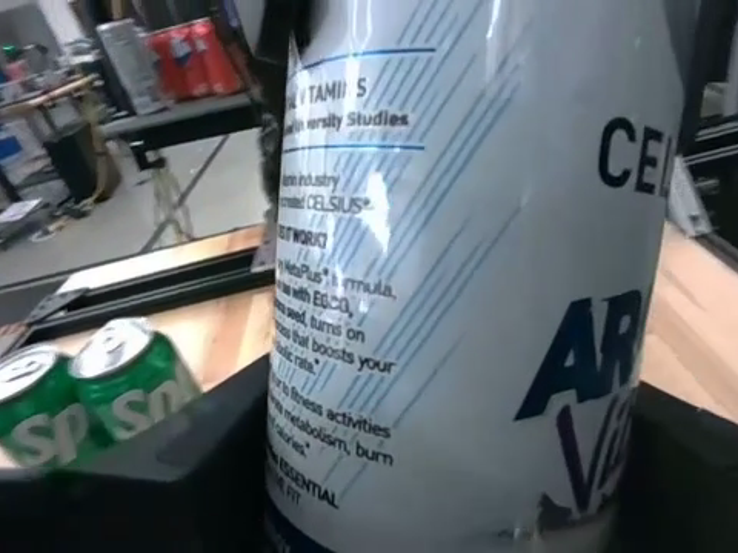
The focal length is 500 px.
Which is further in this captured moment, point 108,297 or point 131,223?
point 131,223

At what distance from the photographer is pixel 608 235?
0.198 feet

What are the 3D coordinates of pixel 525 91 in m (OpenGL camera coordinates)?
(0.018, 0.021, -0.056)

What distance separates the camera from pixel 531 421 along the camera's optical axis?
60 millimetres

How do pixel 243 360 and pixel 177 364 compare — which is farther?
pixel 243 360

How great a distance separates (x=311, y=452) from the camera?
6.8cm

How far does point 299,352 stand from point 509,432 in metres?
0.030

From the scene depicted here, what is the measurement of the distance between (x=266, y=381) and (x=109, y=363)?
26.2cm

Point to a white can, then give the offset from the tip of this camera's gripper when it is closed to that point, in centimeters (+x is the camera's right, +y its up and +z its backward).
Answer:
(475, 277), offset (0.0, 2.0, 5.1)

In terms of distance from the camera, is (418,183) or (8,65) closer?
(418,183)

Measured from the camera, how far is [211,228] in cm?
290.2

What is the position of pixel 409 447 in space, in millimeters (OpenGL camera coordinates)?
(5, -21, -61)

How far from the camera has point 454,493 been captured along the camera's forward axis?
61 mm

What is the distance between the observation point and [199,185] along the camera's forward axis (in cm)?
361.8

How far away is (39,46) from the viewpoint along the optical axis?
4.264 metres

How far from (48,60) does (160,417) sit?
16.981 ft

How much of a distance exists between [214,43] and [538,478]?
923 mm

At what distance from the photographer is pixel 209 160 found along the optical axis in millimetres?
4089
